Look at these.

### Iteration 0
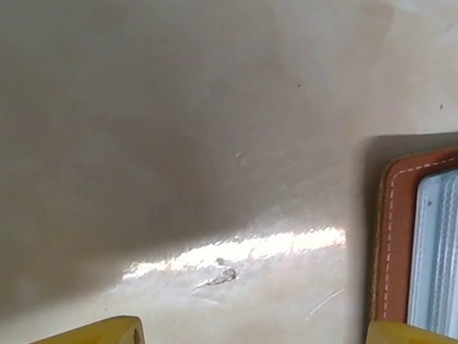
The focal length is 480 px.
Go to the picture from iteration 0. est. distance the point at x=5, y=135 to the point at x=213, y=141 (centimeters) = 4.2

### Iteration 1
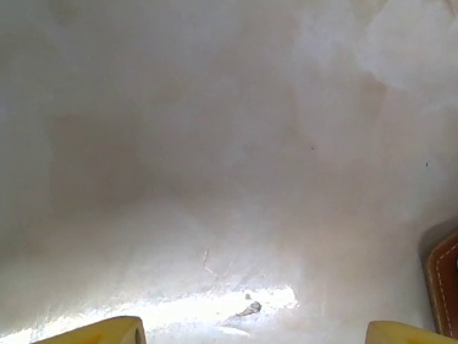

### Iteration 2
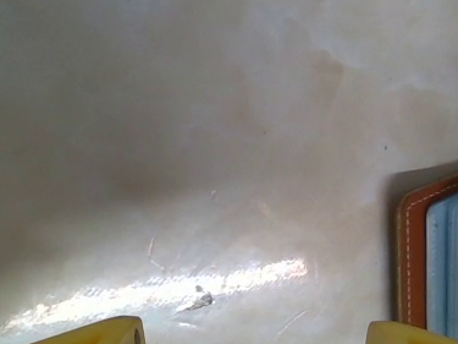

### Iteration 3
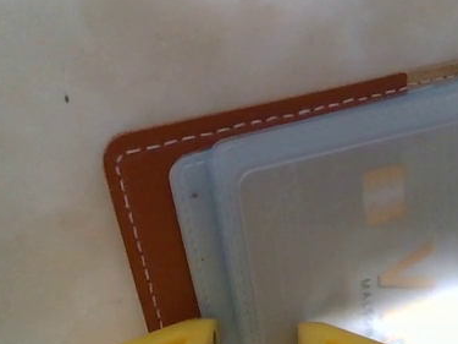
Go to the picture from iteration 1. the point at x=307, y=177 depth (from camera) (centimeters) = 13.8
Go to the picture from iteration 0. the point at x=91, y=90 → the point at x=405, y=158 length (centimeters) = 7.5
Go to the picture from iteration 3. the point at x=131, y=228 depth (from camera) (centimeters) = 8.6
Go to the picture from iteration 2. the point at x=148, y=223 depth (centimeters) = 12.2
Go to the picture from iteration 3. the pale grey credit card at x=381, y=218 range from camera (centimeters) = 9.3
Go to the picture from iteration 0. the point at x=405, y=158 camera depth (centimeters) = 11.8
